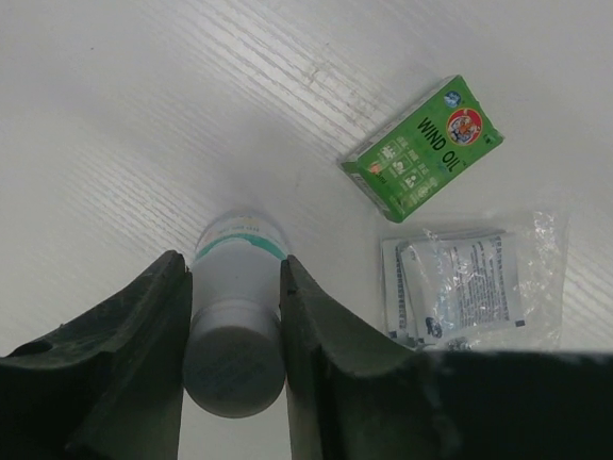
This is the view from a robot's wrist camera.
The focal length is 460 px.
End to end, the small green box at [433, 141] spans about 58 mm.
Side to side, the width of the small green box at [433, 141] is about 34 mm.
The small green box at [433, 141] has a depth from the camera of 189 mm.
